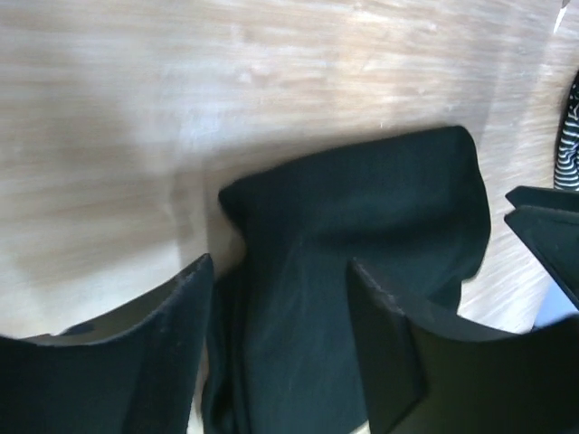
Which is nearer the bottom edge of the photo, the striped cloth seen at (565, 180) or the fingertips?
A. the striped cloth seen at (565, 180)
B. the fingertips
B
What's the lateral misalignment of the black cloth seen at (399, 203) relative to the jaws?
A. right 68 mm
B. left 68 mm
A
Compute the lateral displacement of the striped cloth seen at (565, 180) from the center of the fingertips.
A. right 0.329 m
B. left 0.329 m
A
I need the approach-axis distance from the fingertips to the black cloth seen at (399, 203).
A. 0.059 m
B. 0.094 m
A
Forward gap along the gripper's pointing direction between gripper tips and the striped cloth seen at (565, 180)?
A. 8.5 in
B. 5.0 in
A
